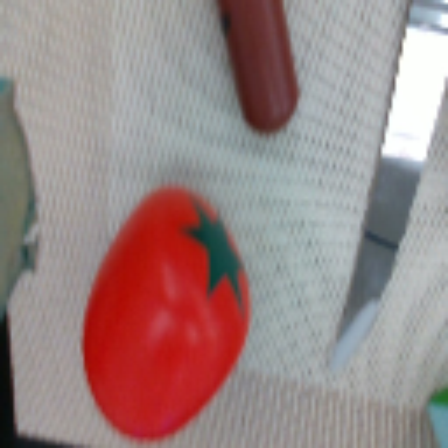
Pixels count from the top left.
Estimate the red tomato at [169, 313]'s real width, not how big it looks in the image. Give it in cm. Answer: 4.9 cm.
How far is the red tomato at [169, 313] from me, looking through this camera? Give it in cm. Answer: 12.7 cm.
